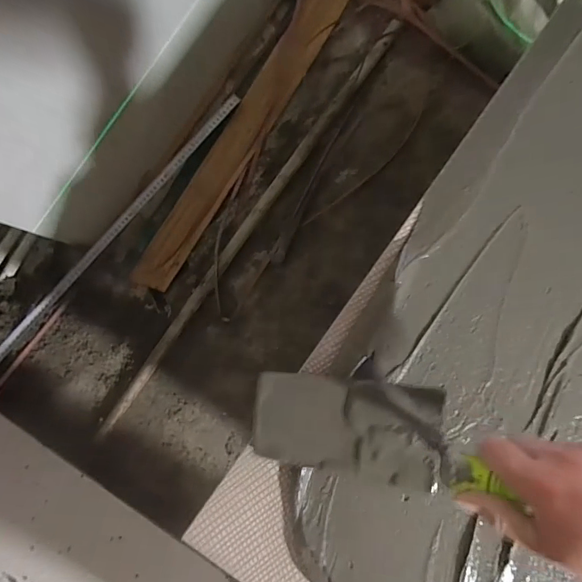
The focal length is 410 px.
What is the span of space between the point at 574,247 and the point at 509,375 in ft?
0.496

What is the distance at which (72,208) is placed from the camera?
72.3cm

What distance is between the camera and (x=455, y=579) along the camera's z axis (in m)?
0.406

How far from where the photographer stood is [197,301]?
807mm

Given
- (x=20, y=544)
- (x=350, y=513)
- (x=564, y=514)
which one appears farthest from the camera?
(x=20, y=544)

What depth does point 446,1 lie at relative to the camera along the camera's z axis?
77.1 centimetres

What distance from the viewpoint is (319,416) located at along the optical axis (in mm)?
402

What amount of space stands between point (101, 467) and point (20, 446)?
16.9 centimetres

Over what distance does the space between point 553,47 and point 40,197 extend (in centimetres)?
70.8

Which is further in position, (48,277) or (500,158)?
(48,277)

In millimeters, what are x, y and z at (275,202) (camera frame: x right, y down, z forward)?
(-30, -175, 816)

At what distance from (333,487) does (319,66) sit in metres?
0.774

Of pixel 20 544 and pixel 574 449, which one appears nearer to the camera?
pixel 574 449

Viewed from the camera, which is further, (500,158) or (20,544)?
(20,544)

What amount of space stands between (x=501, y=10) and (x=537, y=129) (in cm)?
37.2

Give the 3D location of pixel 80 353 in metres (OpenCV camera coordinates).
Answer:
(-0.421, 0.125, 0.825)

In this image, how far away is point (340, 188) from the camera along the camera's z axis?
2.698ft

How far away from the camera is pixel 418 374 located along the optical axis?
42.5 cm

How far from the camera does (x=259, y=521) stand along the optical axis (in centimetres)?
42.3

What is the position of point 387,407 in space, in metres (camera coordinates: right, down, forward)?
(0.091, 0.110, 0.389)

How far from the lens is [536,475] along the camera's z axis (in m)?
0.280

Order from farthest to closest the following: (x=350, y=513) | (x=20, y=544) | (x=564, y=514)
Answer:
(x=20, y=544)
(x=350, y=513)
(x=564, y=514)

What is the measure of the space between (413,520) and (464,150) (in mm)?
385
